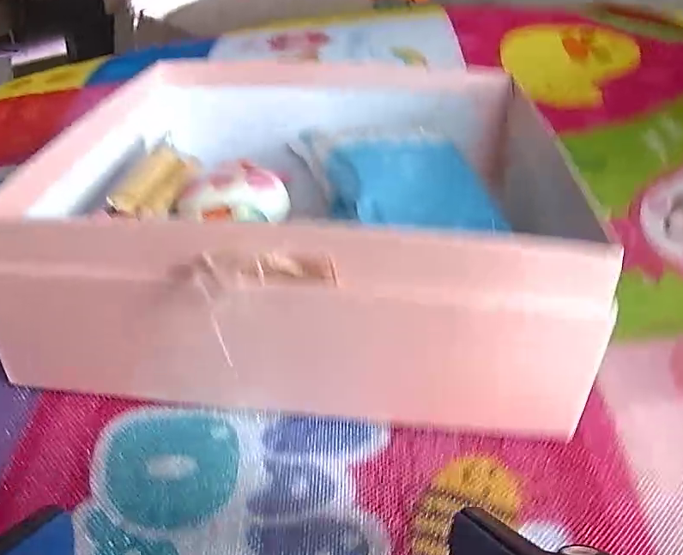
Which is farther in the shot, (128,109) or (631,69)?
(631,69)

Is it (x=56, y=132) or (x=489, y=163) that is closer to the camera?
(x=489, y=163)

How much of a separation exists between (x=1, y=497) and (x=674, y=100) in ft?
1.40

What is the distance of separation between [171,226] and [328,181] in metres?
0.12

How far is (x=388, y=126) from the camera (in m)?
0.34

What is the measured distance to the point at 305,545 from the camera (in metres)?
0.16

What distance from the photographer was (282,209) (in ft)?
0.85

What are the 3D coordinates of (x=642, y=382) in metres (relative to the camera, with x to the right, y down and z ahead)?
(0.115, 0.036, 0.221)

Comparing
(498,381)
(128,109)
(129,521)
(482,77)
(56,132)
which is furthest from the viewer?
(56,132)

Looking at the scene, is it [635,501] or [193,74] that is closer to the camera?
[635,501]

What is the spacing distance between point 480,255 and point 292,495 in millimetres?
86

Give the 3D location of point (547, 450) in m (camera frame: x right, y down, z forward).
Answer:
(0.068, 0.053, 0.193)

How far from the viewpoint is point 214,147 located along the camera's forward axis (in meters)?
0.36

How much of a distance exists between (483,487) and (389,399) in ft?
0.13

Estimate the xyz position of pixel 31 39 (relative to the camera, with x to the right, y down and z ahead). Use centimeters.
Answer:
(-178.4, -149.2, 332.7)

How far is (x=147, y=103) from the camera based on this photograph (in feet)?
1.03

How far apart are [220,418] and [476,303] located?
9.0 cm

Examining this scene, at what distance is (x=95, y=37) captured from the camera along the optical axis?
7.016 ft

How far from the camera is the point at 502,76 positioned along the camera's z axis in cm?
32.6

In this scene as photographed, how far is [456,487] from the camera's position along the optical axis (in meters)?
0.18

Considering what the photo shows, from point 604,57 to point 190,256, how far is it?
0.41 m

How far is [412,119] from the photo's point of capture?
0.34 metres

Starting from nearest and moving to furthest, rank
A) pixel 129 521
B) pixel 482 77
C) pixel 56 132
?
pixel 129 521 → pixel 482 77 → pixel 56 132
